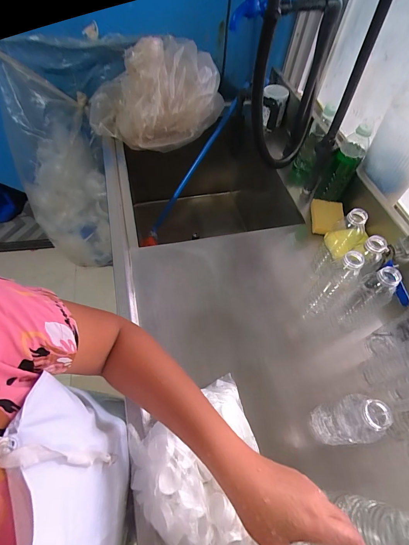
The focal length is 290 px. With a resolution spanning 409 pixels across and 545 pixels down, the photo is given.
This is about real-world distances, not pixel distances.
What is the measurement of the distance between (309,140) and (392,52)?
27.9 cm

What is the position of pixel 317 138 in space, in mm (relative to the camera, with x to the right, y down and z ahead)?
(288, -340, 723)

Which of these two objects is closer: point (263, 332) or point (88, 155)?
point (263, 332)

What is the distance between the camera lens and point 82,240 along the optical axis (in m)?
1.515

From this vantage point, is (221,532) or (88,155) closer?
(221,532)

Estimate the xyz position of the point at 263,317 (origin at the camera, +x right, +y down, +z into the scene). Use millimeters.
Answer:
(118, 90, 572)

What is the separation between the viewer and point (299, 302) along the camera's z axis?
0.691 metres

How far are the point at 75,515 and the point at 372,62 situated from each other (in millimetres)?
1078

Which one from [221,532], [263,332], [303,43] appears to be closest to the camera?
[221,532]

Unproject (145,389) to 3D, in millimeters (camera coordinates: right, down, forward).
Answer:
(-70, 139, 338)

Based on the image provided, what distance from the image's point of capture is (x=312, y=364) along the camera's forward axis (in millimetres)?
628

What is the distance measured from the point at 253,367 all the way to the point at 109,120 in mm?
910

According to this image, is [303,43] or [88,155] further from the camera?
[88,155]

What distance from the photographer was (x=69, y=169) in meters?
1.226

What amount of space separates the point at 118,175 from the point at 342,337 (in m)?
0.731

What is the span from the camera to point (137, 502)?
0.391m

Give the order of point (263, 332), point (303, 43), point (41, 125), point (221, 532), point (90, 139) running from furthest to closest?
point (90, 139)
point (41, 125)
point (303, 43)
point (263, 332)
point (221, 532)

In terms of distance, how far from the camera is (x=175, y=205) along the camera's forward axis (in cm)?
131.1

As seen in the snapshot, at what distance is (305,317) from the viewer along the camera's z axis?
2.079 feet

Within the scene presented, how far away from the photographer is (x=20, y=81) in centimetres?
104.3

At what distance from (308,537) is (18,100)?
146.4 cm

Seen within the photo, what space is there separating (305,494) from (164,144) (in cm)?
93.9

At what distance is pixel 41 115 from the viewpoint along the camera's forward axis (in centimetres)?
111.2
